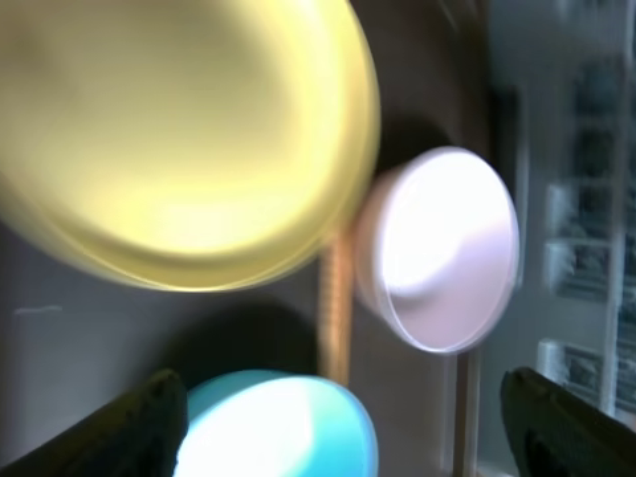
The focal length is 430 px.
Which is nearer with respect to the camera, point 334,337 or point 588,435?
point 588,435

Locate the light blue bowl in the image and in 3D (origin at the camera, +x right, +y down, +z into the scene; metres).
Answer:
(278,424), at (-0.023, 0.109, 0.253)

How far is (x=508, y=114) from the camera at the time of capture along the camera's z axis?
31.6 cm

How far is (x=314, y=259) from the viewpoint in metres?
0.259

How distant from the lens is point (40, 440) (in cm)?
19.4

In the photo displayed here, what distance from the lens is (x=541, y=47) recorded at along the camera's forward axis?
0.292 metres

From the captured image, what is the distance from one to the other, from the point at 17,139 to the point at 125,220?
51 millimetres

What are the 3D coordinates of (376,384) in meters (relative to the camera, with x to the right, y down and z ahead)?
(0.041, 0.100, 0.292)

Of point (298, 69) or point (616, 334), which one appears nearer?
point (298, 69)

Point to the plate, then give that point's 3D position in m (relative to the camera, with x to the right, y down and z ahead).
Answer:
[153, 133], at (-0.077, -0.050, 0.206)

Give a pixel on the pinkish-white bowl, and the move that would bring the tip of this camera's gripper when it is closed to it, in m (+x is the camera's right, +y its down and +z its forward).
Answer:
(436, 252), offset (0.080, -0.024, 0.208)

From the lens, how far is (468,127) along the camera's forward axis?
0.319 m

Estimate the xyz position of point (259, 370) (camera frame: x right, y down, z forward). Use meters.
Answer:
(-0.031, 0.071, 0.234)

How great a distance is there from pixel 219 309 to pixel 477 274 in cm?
17.6

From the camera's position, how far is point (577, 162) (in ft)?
0.907

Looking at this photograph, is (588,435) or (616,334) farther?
(616,334)

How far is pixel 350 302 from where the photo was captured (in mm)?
275

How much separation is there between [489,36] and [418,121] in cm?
10.2

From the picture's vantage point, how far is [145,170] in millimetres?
205

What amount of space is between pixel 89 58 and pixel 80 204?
64mm
